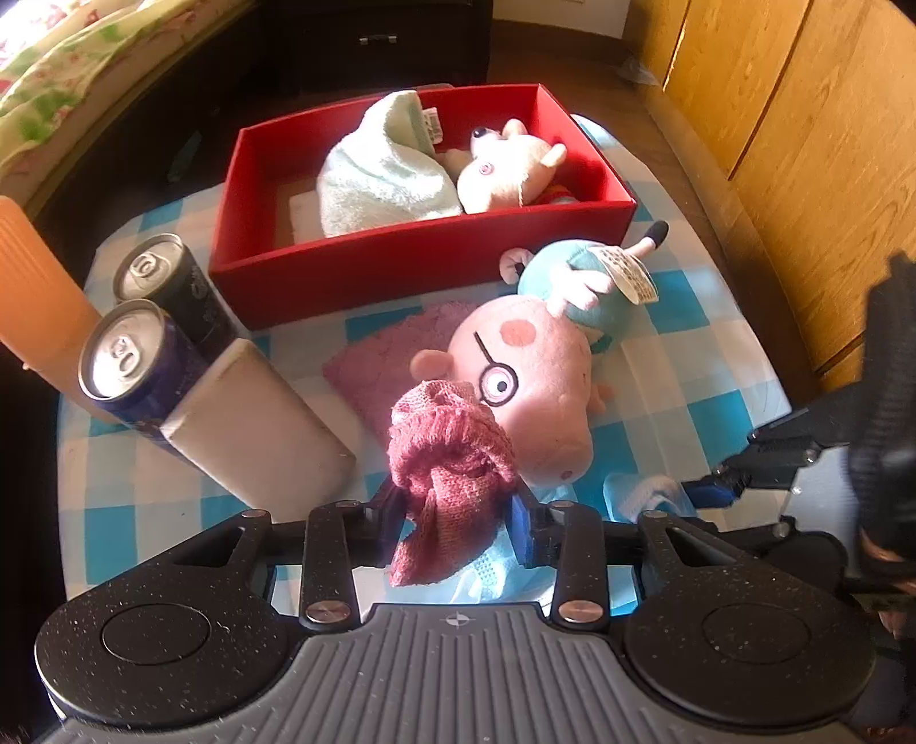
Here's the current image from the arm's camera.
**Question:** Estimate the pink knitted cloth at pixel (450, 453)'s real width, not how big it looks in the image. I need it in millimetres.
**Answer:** 35 millimetres

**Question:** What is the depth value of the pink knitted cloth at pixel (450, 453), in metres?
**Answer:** 0.123 metres

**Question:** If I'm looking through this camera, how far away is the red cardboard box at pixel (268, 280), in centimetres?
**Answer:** 24.2 centimetres

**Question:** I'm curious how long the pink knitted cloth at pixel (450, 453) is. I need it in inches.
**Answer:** 2.4 inches

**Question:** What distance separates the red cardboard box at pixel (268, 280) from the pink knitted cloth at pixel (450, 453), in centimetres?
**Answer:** 18.6 centimetres

